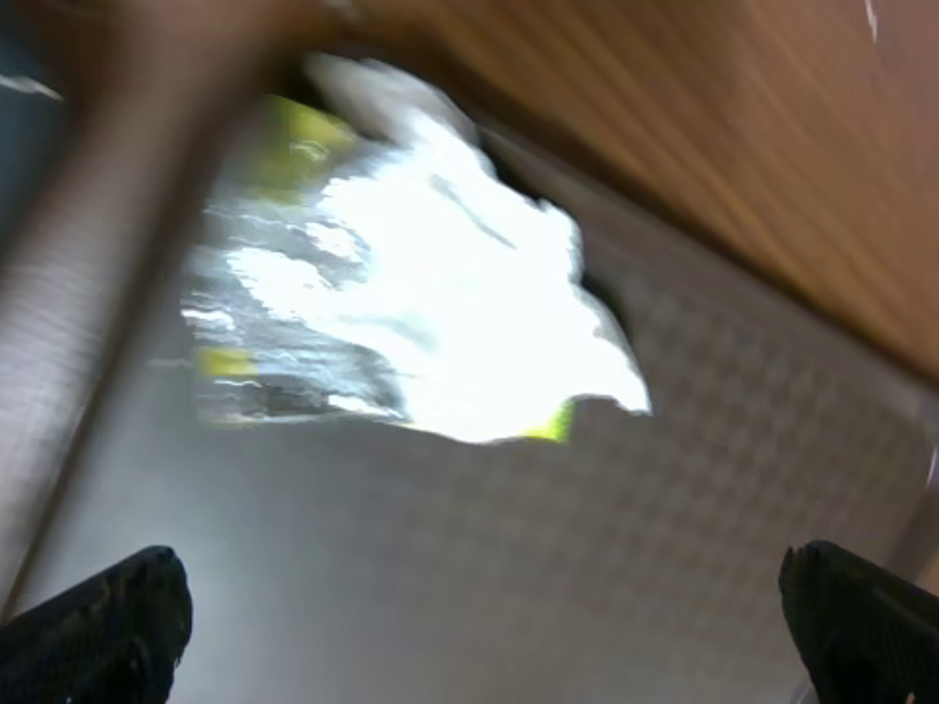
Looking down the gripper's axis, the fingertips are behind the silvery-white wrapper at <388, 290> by 10.6 centimetres.
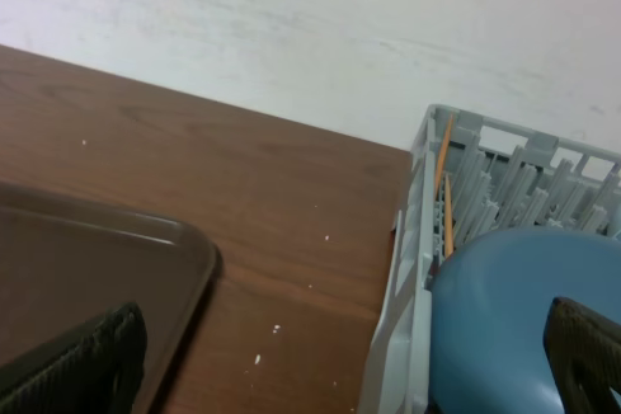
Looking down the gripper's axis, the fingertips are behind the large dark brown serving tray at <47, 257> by 18.0 centimetres.
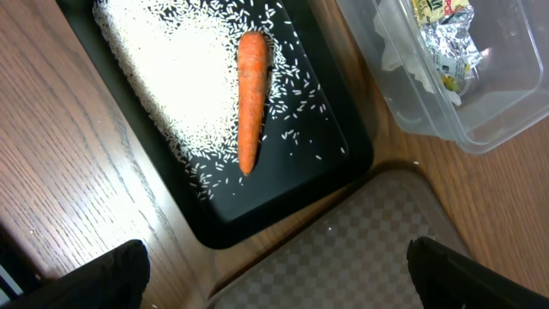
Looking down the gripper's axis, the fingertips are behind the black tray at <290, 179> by 18.2 centimetres.
